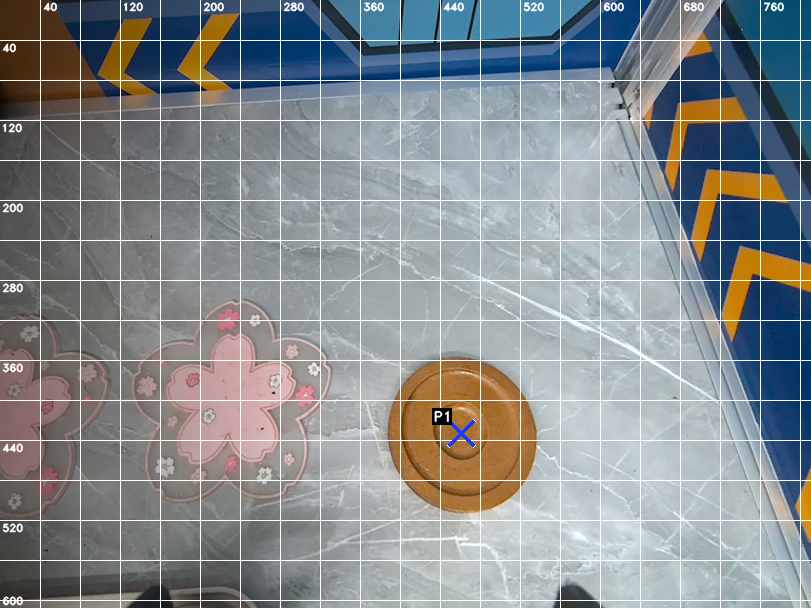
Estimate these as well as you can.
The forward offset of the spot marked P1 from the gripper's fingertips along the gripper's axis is 20.5 centimetres.
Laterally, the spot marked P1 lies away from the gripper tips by 7.8 centimetres right.
